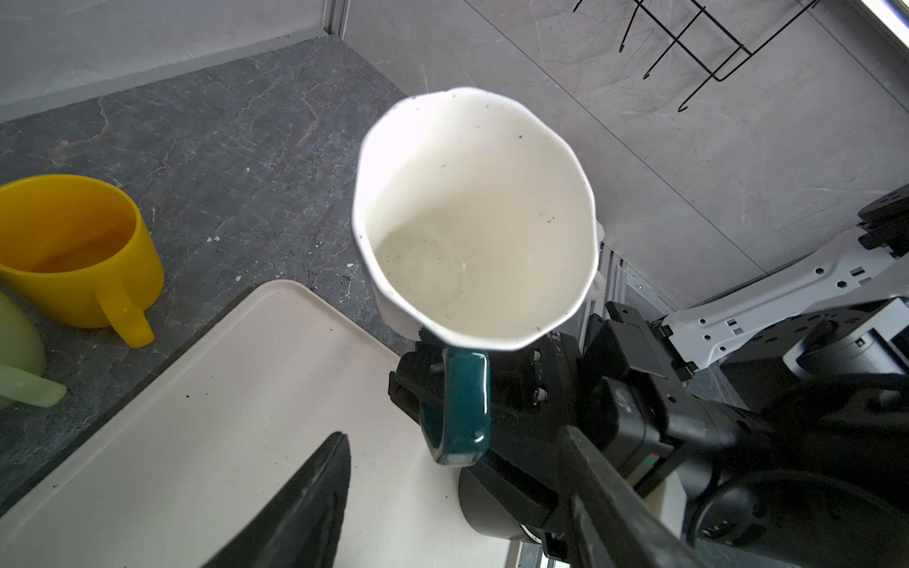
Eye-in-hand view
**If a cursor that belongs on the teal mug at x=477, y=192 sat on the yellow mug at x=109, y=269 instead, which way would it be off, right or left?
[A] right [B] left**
B

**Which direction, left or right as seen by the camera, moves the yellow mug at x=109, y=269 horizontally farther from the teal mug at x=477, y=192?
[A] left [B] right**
A

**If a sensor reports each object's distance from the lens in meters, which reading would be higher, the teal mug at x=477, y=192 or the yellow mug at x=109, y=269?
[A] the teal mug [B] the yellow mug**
B

